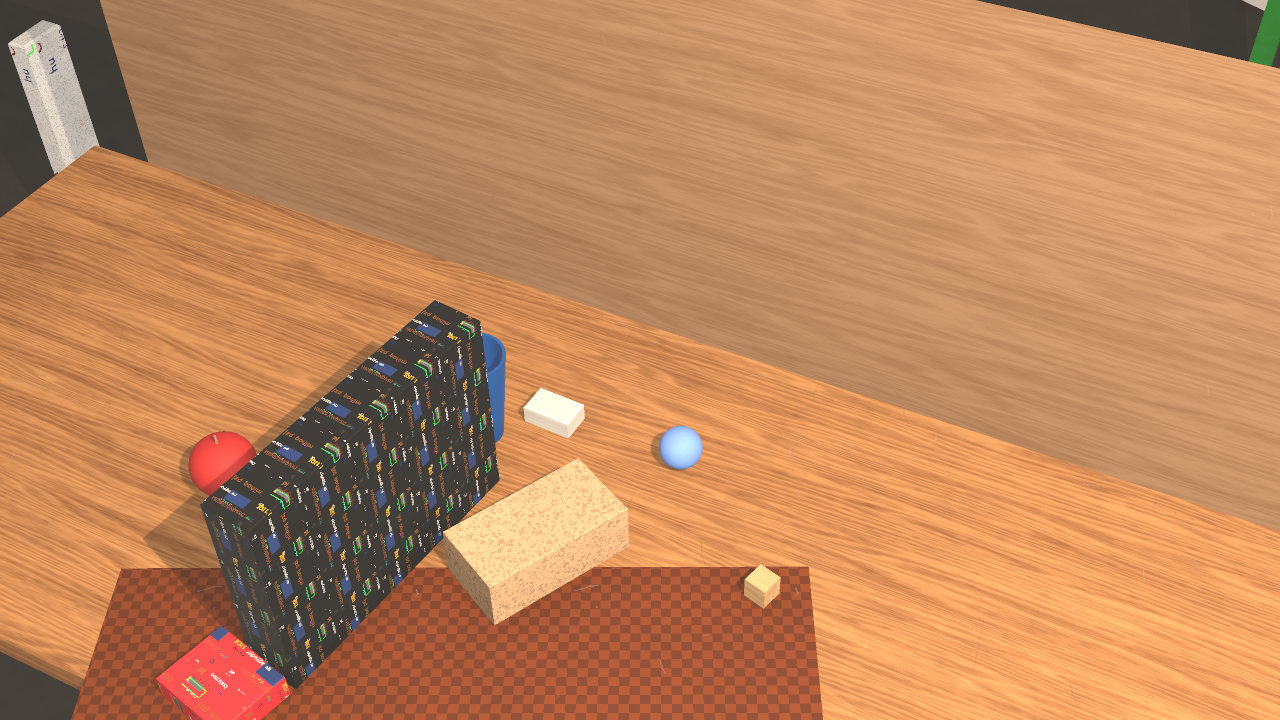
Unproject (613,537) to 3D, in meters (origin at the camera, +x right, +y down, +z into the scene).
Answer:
(-0.024, 0.163, 1.352)

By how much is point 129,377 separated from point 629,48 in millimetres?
629

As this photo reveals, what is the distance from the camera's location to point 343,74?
169.4cm

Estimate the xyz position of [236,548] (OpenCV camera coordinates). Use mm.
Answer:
(-317, 148, 1155)

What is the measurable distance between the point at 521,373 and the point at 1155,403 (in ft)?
2.113

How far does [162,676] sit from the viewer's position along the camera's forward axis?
4.094ft

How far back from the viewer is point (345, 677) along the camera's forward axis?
1.277 metres

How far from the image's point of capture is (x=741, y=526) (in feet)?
4.573

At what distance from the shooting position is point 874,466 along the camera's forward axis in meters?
1.447

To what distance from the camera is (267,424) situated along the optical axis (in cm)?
150.0

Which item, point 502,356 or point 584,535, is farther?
point 502,356

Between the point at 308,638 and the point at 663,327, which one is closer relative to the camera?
the point at 308,638

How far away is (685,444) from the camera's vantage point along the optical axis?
141.9 centimetres

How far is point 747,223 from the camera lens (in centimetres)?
155.6

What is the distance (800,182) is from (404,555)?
0.541 meters

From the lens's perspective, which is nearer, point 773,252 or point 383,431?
point 383,431

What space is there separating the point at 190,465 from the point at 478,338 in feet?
1.067
